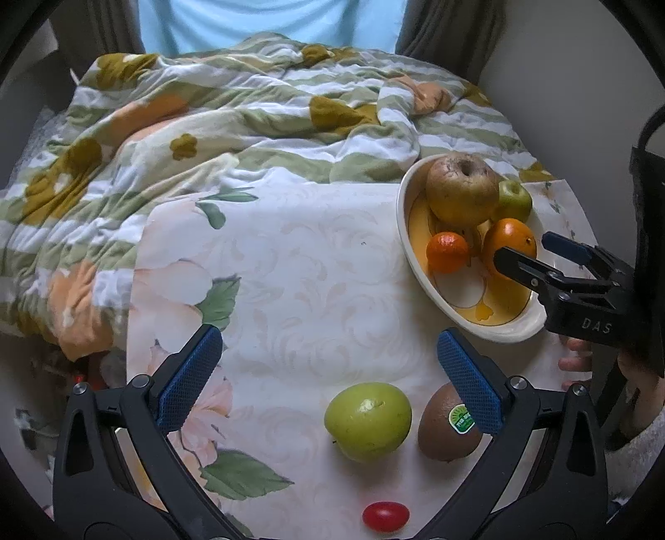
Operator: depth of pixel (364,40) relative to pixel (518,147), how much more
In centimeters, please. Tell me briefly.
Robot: Around 34.4 centimeters deeper.
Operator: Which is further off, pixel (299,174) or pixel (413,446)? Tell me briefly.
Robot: Pixel (299,174) lies farther out.
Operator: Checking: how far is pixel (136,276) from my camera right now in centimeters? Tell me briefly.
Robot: 17.9 centimeters from the camera.
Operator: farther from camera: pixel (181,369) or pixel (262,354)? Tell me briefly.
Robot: Probably pixel (262,354).
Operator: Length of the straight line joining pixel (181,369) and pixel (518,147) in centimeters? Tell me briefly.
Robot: They're about 98.9 centimeters apart.
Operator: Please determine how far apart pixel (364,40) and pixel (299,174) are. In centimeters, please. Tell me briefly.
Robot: They're about 112.4 centimeters apart.
